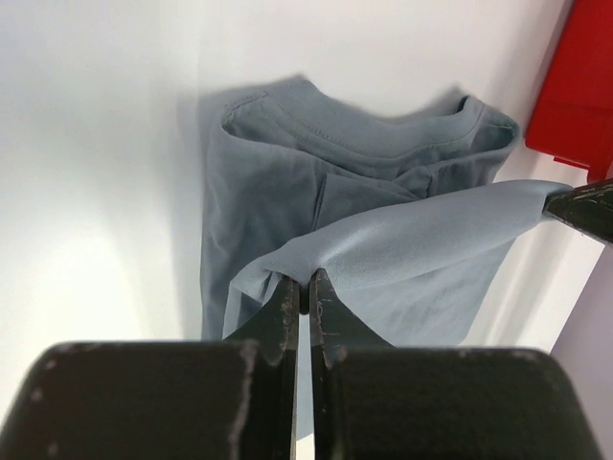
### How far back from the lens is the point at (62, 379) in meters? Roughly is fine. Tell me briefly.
Estimated at 0.03 m.

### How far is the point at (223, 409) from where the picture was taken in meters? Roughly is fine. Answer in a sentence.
It's 0.03 m away.

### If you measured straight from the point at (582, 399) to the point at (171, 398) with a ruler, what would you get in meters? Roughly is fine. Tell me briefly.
Approximately 0.97 m.

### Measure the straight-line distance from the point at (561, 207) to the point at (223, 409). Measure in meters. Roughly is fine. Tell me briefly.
About 0.32 m, straight-line.

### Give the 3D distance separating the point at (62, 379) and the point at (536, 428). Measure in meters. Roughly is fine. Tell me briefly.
About 0.04 m apart.

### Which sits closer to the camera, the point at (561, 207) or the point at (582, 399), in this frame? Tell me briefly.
Going with the point at (561, 207).

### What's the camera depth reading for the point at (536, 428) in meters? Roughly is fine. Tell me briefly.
Roughly 0.03 m from the viewpoint.

